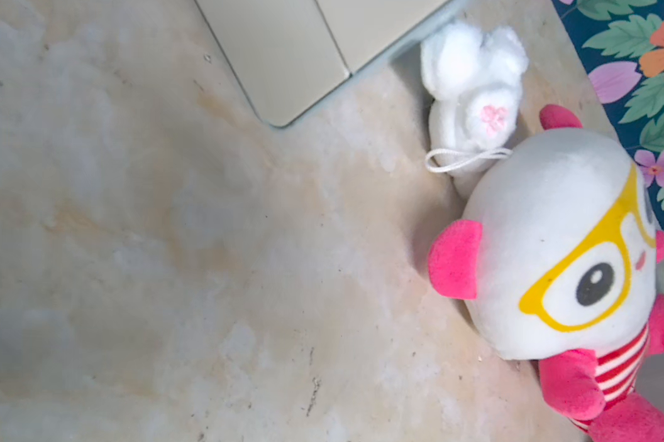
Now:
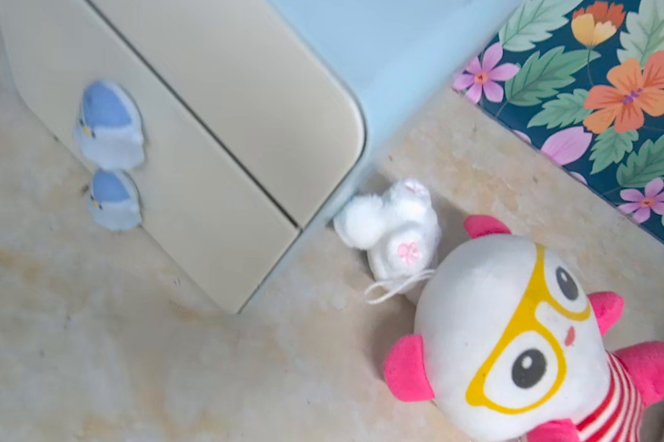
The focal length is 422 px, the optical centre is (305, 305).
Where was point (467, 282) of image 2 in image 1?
[560, 168]
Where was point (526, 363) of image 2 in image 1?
[595, 277]
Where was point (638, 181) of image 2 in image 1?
[658, 143]
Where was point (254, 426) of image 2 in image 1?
[277, 279]
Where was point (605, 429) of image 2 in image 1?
[623, 367]
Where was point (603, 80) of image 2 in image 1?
out of view
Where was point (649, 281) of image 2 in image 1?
hidden
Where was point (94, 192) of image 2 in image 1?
out of view
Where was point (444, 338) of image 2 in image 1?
[514, 229]
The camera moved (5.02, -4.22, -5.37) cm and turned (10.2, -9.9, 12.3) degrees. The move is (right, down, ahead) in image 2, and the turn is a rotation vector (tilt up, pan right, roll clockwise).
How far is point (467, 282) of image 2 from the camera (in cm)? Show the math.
Same point in image 1: (560, 168)
Lens distortion: small, but non-square pixels can throw off triangulation
Depth ~ 24.4 cm
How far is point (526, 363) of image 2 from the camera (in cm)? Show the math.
Same point in image 1: (595, 277)
Lens distortion: small
Without the rotation = (595, 277) rotated by (-10.2, 9.9, -12.3) degrees = (707, 275)
Shift in x = 707 - 526 = 181 px
Pixels from centre = 707 - 305 = 402 px
Depth = (focal length * move right - pixels from centre * move ahead) / shift = (422 * 5.02 - 402 * (-5.37)) / 181 = (2118.44 - (-2158.74)) / 181 = 4277.18 / 181 = 23.6 cm
